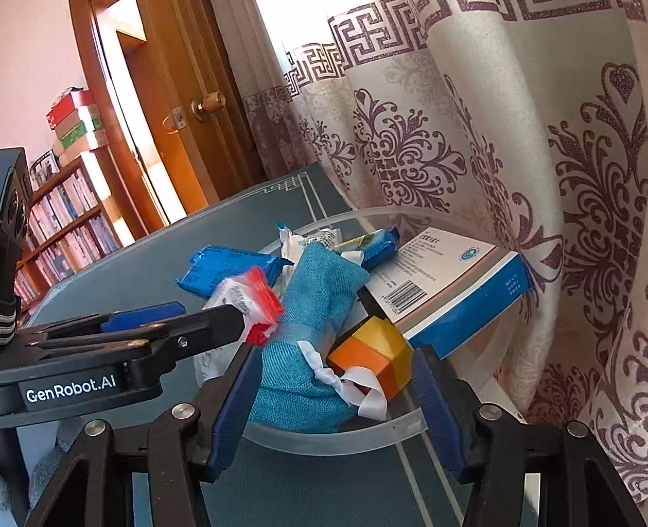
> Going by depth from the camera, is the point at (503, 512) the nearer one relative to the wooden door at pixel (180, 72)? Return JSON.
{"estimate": true}
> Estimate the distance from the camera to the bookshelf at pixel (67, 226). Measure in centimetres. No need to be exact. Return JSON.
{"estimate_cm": 126}
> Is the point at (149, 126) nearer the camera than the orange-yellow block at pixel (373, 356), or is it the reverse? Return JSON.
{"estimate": "orange-yellow block at pixel (373, 356)"}
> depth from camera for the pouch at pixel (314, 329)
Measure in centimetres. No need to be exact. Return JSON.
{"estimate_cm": 16}
